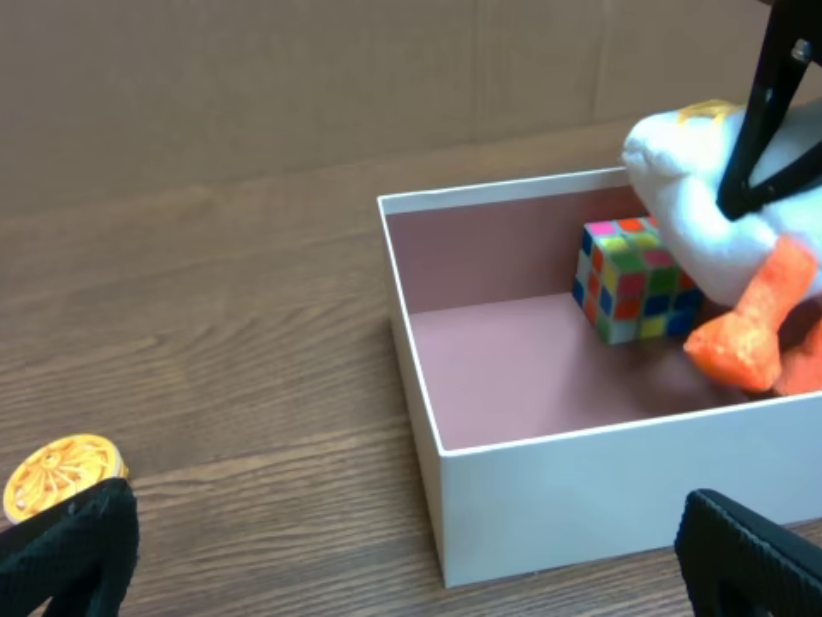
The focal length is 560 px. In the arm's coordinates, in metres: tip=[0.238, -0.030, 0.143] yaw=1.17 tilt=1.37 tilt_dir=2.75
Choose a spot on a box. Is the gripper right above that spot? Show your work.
Box: at (632, 489)
Where the gripper would land: below the image
Error right in the image ≈ 0.079 m
Error up in the image ≈ 0.067 m
Image right, in the arm's axes = (cos(yaw), sin(yaw)) = (cos(1.17), sin(1.17)) = (0.390, 0.921)
Image up, in the arm's axes = (-sin(yaw), cos(yaw)) = (-0.921, 0.390)
Move = error right · image right + error up · image up = 0.079 · (0.390, 0.921) + 0.067 · (-0.921, 0.390) = (-0.031, 0.099) m
New position = tip + move = (0.238, -0.030) + (-0.031, 0.099) = (0.207, 0.069) m
Distance to move = √((-0.031)² + 0.099²) = 0.104 m
Lined up (within 0.02 m)? 0.104 ≥ 0.02, so no
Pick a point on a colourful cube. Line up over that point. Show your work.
Colourful cube: at (636, 283)
Where the gripper would land: below the image
Error right in the image ≈ 0.126 m
Error up in the image ≈ 0.210 m
Image right, in the arm's axes = (cos(yaw), sin(yaw)) = (cos(1.17), sin(1.17)) = (0.390, 0.921)
Image up, in the arm's axes = (-sin(yaw), cos(yaw)) = (-0.921, 0.390)
Move = error right · image right + error up · image up = 0.126 · (0.390, 0.921) + 0.210 · (-0.921, 0.390) = (-0.144, 0.198) m
New position = tip + move = (0.238, -0.030) + (-0.144, 0.198) = (0.094, 0.168) m
Distance to move = √((-0.144)² + 0.198²) = 0.245 m
Lined up already (within 0.02 m)? 0.245 ≥ 0.02, so no
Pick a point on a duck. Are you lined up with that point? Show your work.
Duck: at (769, 206)
Where the gripper would land: below the image
Error right in the image ≈ 0.133 m
Error up in the image ≈ 0.130 m
Image right, in the arm's axes = (cos(yaw), sin(yaw)) = (cos(1.17), sin(1.17)) = (0.390, 0.921)
Image up, in the arm's axes = (-sin(yaw), cos(yaw)) = (-0.921, 0.390)
Move = error right · image right + error up · image up = 0.133 · (0.390, 0.921) + 0.130 · (-0.921, 0.390) = (-0.068, 0.173) m
New position = tip + move = (0.238, -0.030) + (-0.068, 0.173) = (0.170, 0.143) m
Distance to move = √((-0.068)² + 0.173²) = 0.186 m
Lined up (within 0.02 m)? 0.186 ≥ 0.02, so no
